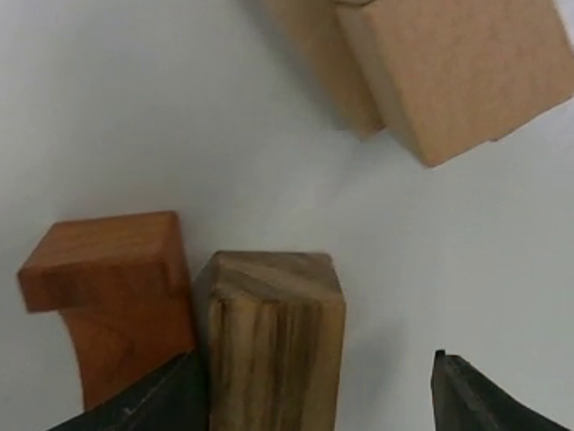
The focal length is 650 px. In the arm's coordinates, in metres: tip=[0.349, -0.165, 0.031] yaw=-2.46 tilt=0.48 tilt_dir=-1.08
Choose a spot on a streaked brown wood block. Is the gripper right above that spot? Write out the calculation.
Streaked brown wood block: pixel (276, 304)
Spot straight below the gripper: (316, 370)
Error right in the image ≈ -0.008 m
Error up in the image ≈ 0.018 m
Image right, in the arm's axes = (cos(yaw), sin(yaw)) = (cos(-2.46), sin(-2.46)) = (-0.777, -0.630)
Image up, in the arm's axes = (-sin(yaw), cos(yaw)) = (0.630, -0.777)
Move = error right × image right + error up × image up = -0.008 × (-0.777, -0.630) + 0.018 × (0.630, -0.777) = (0.018, -0.009) m
New position = tip + move = (0.349, -0.165) + (0.018, -0.009) = (0.367, -0.174) m
Length of the move = √(0.018² + (-0.009)²) = 0.02012 m
Lined up (within 0.02 m)? 0.02012 ≥ 0.02, so no
